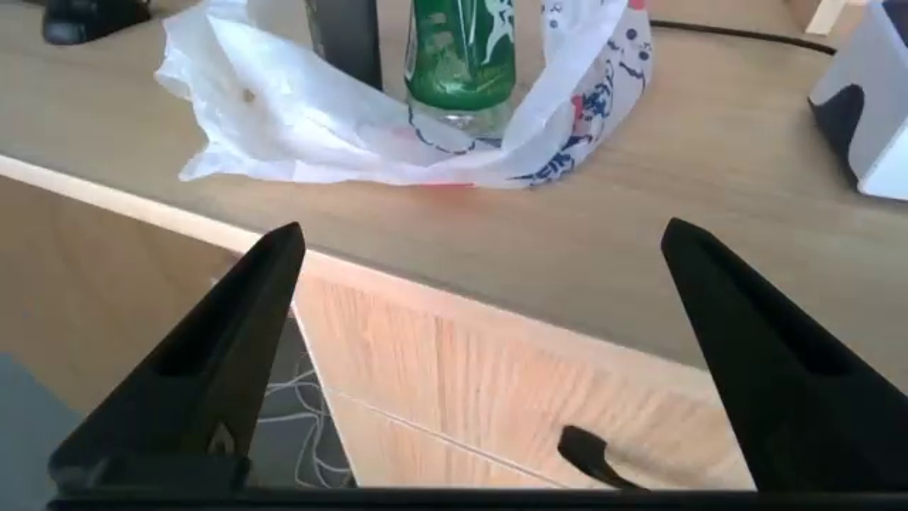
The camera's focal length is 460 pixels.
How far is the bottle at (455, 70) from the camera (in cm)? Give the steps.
Physical span ≈ 6.8 cm
Edges: (405, 70), (515, 70)
Apparent span = 515 - 405 = 110 px
Depth = focal length × physical span / apparent span = 460 × 6.8 / 110 = 28.4 cm
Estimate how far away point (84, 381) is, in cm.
97.2
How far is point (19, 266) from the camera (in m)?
0.80
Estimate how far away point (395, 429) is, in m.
0.35
